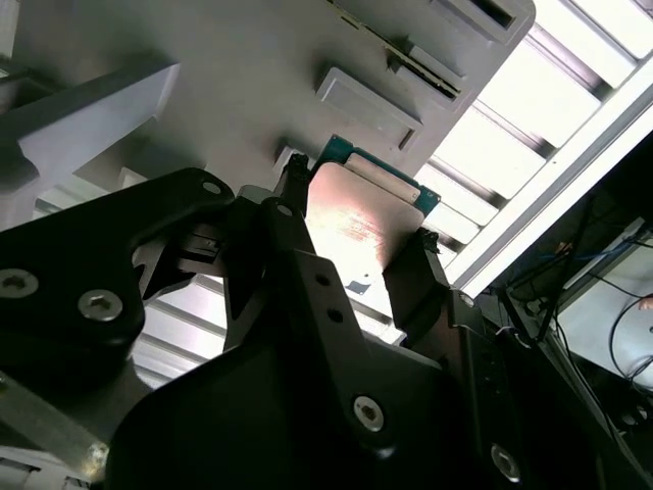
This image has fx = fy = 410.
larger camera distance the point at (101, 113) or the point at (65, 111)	The point at (101, 113).
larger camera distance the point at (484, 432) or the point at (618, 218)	The point at (618, 218).
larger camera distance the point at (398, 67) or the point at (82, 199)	The point at (82, 199).
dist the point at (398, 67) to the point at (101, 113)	0.128 metres.
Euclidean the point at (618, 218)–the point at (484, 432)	1.330 metres.
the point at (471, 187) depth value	0.252 metres.
